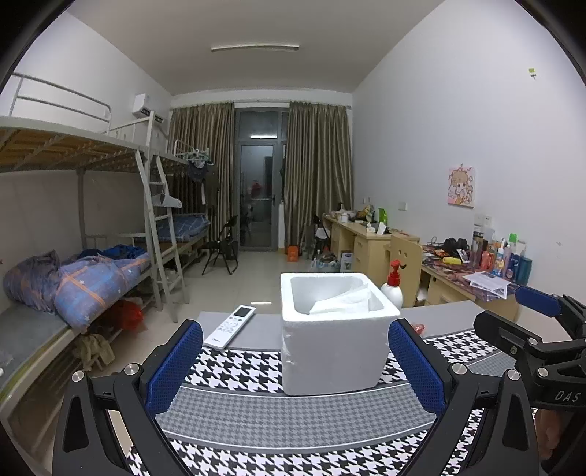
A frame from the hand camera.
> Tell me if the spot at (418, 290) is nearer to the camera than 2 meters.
yes
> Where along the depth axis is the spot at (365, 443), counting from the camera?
approximately 0.23 meters
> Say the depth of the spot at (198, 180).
approximately 2.71 meters
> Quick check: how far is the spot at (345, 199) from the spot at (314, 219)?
approximately 0.89 meters
